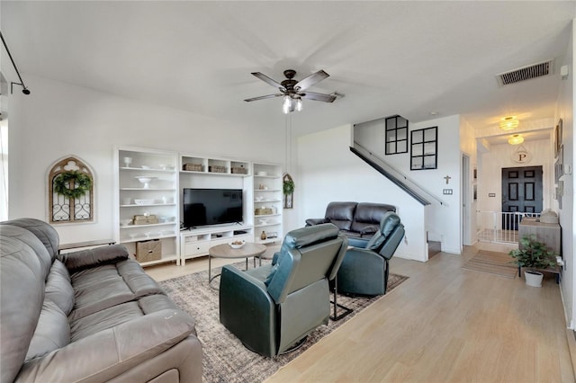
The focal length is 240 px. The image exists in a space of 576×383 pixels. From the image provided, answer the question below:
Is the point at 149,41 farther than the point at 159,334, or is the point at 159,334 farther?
the point at 149,41

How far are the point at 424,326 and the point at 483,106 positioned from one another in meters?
4.11

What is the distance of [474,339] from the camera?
6.95ft

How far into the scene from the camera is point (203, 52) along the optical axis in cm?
271

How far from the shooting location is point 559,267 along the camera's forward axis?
320 cm

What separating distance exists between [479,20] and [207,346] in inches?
146

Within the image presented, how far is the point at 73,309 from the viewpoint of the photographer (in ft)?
5.82

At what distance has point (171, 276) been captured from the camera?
3.69 metres

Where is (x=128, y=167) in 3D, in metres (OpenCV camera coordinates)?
(-2.54, -0.38, 3.89)

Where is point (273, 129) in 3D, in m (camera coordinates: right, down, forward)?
(-0.37, -1.55, 6.04)

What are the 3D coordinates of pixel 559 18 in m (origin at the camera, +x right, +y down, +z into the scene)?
(2.40, -1.53, 2.17)

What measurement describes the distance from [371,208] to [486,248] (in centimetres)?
268

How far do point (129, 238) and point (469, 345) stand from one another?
448 cm

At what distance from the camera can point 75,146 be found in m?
3.56

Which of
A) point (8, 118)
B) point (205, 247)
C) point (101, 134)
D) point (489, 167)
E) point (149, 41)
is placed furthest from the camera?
point (489, 167)

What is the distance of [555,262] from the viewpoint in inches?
126

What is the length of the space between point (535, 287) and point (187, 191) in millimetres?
5390

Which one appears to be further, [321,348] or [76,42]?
[76,42]

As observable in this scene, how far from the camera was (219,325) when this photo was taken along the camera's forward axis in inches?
91.8

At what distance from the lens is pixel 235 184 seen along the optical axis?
5.42m

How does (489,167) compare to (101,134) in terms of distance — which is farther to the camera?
(489,167)

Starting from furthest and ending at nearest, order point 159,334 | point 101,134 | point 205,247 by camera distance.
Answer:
point 205,247 → point 101,134 → point 159,334

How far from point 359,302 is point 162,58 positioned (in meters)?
3.62
